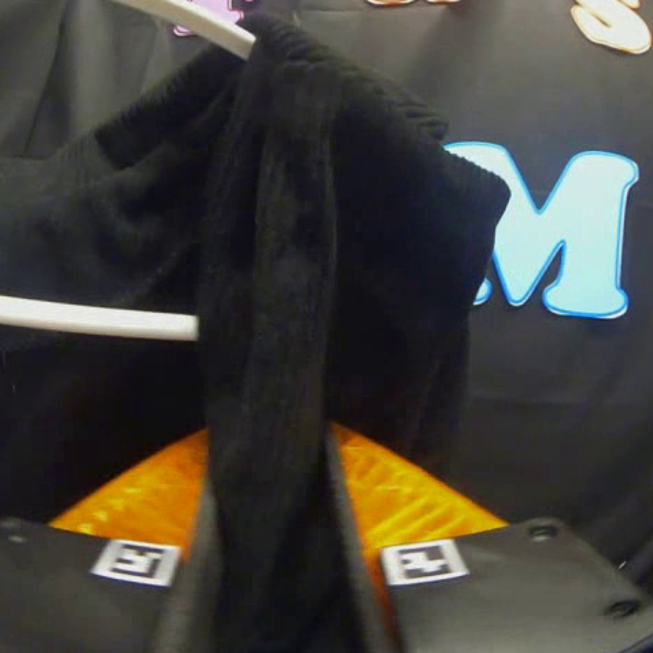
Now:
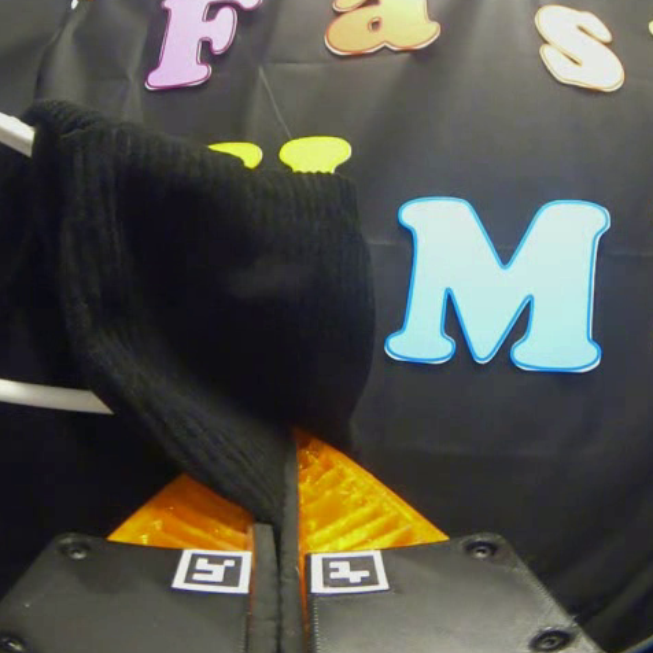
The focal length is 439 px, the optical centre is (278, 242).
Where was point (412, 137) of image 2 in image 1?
[448, 84]
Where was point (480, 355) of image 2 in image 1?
[514, 298]
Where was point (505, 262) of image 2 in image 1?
[539, 207]
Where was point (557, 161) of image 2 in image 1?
[588, 114]
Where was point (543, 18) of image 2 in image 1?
out of view
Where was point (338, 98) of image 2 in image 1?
[374, 44]
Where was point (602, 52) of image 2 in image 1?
[630, 17]
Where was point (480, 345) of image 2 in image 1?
[515, 287]
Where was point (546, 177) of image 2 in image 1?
[577, 129]
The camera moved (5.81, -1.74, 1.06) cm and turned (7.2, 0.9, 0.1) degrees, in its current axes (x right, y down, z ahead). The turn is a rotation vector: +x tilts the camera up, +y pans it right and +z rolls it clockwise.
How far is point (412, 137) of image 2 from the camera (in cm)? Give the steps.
Same point in image 1: (448, 84)
Lens distortion: too large to triangulate
Estimated depth ≈ 69.5 cm
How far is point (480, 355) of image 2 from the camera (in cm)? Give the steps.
Same point in image 1: (514, 298)
Lens distortion: too large to triangulate
Estimated depth ≈ 58.9 cm
